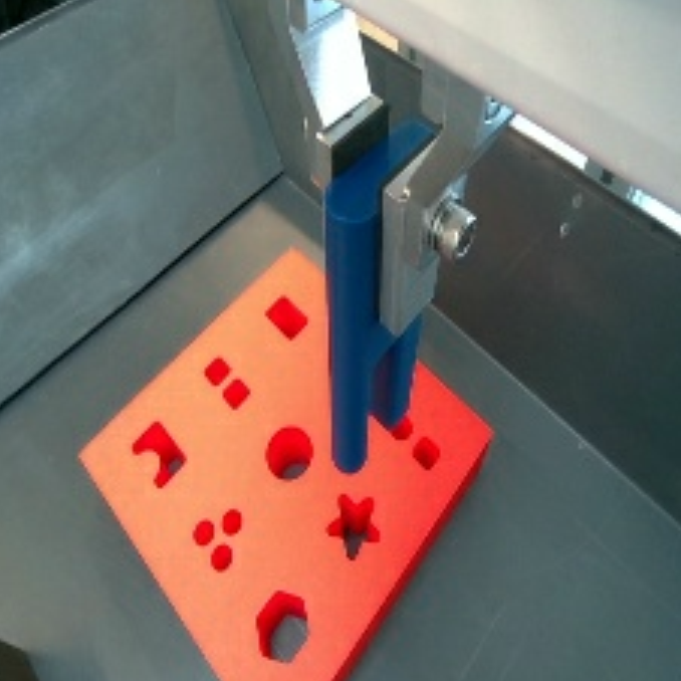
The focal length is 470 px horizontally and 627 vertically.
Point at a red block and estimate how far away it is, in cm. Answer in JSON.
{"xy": [263, 489], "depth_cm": 34.6}
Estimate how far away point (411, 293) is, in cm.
13.5
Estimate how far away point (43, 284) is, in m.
0.450
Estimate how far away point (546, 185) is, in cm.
36.9
